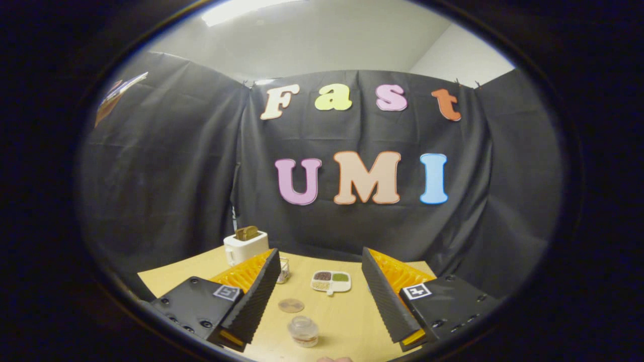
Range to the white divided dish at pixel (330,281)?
54.5 centimetres

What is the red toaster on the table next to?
The toaster is white, not red.

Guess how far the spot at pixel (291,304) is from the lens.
40.7 centimetres

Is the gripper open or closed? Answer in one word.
Open

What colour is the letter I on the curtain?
The letter I is light blue.

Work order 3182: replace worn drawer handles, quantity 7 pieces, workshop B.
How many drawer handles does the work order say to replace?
The work order says to replace 7 drawer handles.

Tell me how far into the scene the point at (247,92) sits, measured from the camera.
114.1 centimetres

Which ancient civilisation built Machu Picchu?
Machu Picchu was built by the Inca.

